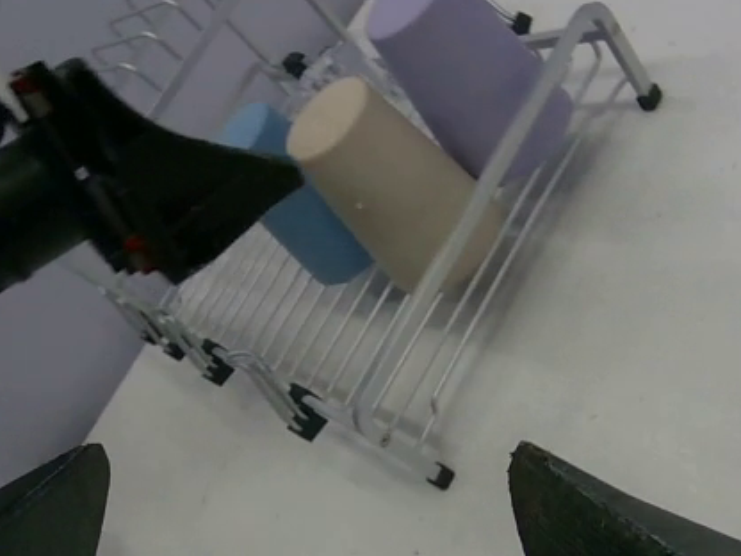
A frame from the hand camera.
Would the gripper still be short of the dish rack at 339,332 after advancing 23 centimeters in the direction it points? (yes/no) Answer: Yes
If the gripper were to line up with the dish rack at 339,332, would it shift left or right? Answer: Right
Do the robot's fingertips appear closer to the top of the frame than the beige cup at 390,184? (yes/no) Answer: No
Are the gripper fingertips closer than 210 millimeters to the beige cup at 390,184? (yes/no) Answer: No
